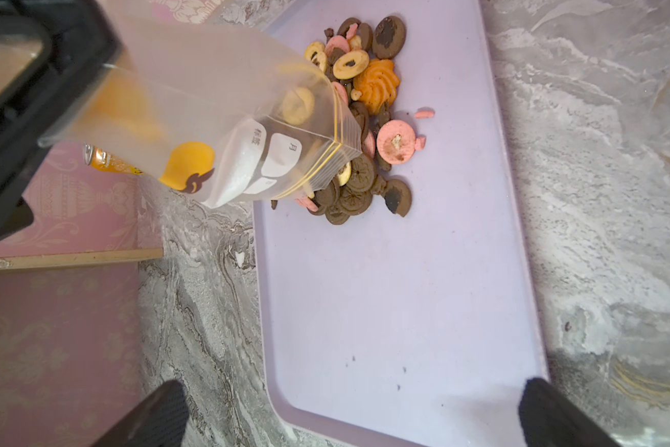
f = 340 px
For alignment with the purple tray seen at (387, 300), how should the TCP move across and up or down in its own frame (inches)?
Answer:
Right: 1.1 inches / down: 3.8 inches.
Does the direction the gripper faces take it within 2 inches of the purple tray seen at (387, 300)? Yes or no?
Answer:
No
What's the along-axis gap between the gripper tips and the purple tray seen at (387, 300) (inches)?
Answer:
Approximately 5.8 inches.
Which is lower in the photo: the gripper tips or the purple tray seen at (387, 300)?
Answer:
The gripper tips.
